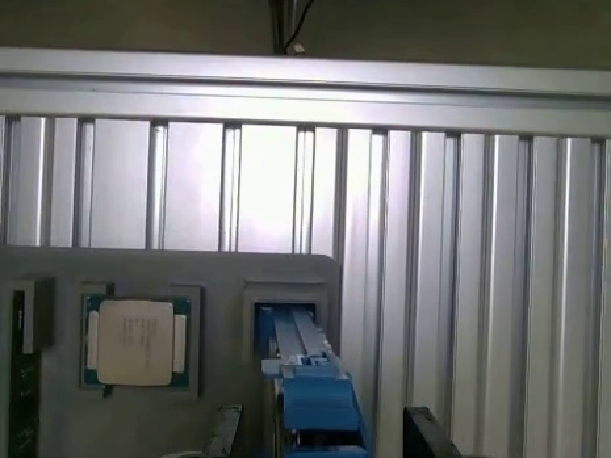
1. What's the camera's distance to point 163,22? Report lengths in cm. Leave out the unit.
108.7
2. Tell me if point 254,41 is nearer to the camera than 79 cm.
no
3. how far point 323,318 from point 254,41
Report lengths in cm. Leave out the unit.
97.8
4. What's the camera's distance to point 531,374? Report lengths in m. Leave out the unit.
0.283
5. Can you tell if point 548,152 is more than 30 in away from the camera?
no
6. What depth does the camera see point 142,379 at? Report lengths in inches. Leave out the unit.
9.9
